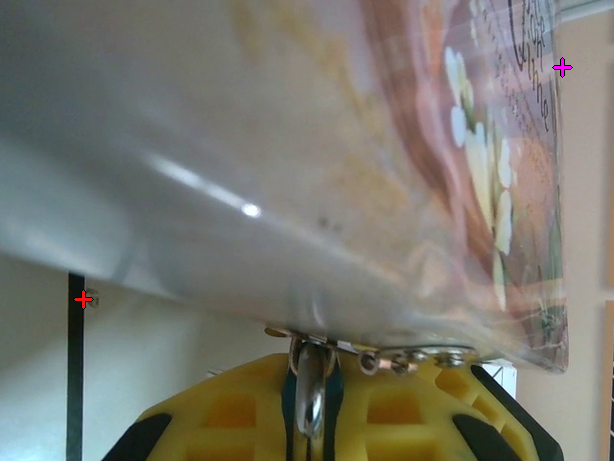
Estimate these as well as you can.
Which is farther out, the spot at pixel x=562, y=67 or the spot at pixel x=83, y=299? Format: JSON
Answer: {"answer": "spot at pixel x=562, y=67"}
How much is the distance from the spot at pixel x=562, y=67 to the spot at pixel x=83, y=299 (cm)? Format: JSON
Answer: {"answer_cm": 70.2}
